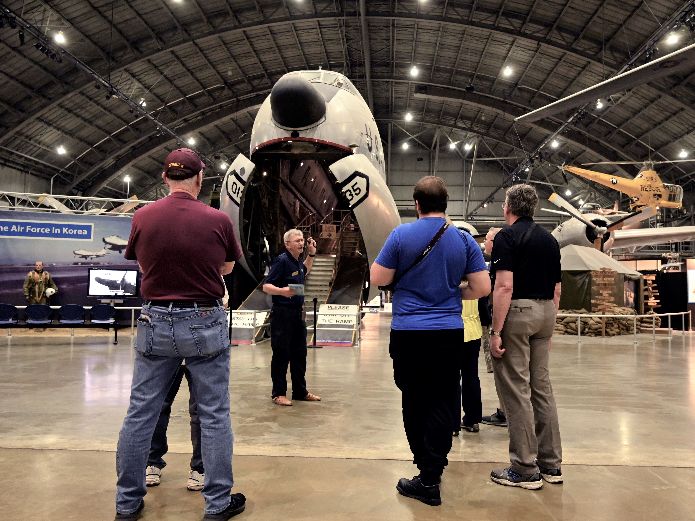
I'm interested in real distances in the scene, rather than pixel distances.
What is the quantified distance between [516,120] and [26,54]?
19049mm

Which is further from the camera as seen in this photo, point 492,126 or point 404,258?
point 492,126

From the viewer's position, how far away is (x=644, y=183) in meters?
20.1

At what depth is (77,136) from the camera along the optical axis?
81.1 feet

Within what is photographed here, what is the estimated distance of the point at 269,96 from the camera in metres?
10.7

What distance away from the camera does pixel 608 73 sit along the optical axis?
1908 centimetres

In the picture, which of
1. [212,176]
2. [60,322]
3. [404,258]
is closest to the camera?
[404,258]

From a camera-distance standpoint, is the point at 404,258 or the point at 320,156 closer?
the point at 404,258

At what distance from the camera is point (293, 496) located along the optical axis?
257 centimetres

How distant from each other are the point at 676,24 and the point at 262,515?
18917 millimetres

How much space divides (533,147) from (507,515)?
29.8 metres

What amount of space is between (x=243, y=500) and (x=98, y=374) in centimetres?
484

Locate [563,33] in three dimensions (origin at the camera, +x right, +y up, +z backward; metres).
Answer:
(9.02, 9.50, -19.12)

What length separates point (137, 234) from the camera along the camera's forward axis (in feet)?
7.90

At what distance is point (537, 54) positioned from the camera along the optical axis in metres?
20.7

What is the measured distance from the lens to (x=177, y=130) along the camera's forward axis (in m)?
25.7

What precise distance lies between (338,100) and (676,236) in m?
15.7

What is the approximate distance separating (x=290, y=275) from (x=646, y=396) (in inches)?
165

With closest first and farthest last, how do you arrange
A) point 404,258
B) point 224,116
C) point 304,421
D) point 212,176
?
1. point 404,258
2. point 304,421
3. point 224,116
4. point 212,176

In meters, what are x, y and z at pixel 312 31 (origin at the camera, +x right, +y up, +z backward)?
(-1.59, 10.45, -21.27)

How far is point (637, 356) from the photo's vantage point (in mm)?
8425

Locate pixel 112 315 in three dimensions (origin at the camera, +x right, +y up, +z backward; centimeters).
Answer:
(-498, -116, -1015)

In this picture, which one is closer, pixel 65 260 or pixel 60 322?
pixel 60 322
